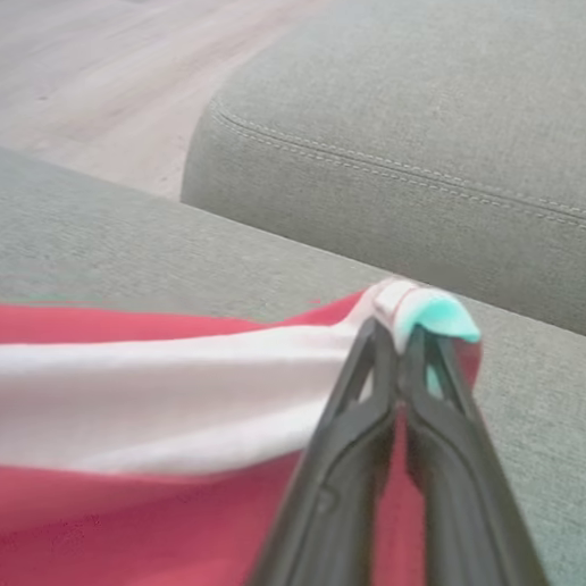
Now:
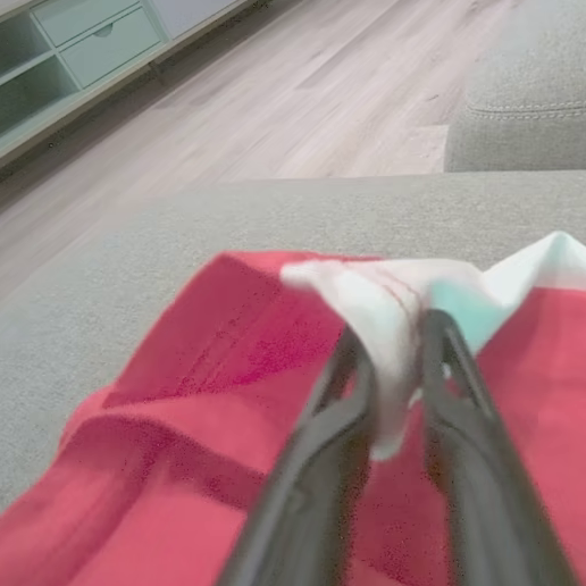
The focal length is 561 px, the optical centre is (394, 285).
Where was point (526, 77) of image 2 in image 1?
[281, 95]
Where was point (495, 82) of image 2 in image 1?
[251, 88]
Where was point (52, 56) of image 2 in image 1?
out of view
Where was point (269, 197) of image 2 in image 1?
out of view
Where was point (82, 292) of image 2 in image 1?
out of view
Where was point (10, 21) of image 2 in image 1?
out of view
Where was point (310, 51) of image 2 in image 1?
out of view
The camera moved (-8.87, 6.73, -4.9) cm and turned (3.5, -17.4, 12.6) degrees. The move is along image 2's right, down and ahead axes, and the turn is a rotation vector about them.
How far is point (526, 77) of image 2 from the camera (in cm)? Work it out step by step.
Match in image 1: (281, 95)
Lens distortion: small
Corrected for the turn = (281, 95) rotated by (-3.5, 17.4, -12.6) degrees = (419, 146)
Shift in x = 419 - 526 = -107 px
Pixels from centre = 419 - 394 = 25 px
Depth = (focal length * move right - pixels from centre * move ahead) / shift = (561 * (-8.87) - 25 * (-4.9)) / (-107) = (-4976.07 - (-122.5)) / (-107) = -4853.57 / (-107) = 45.4 cm
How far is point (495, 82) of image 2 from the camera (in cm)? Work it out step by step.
Match in image 1: (251, 88)
Lens distortion: small
Corrected for the turn = (251, 88) rotated by (-3.5, 17.4, -12.6) degrees = (391, 148)
Shift in x = 391 - 495 = -104 px
Pixels from centre = 391 - 394 = -3 px
Depth = (focal length * move right - pixels from centre * move ahead) / shift = (561 * (-8.87) - (-3) * (-4.9)) / (-104) = (-4976.07 - 14.7) / (-104) = -4990.77 / (-104) = 48.0 cm
